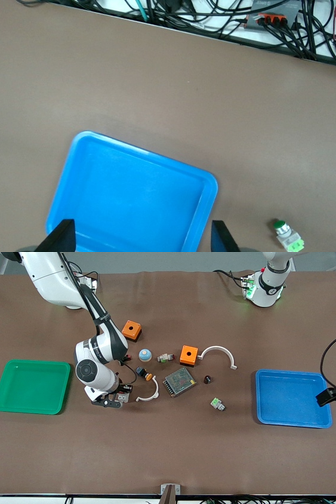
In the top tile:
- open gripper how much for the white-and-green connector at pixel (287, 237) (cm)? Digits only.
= 4
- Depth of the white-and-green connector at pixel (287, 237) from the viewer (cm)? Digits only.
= 48
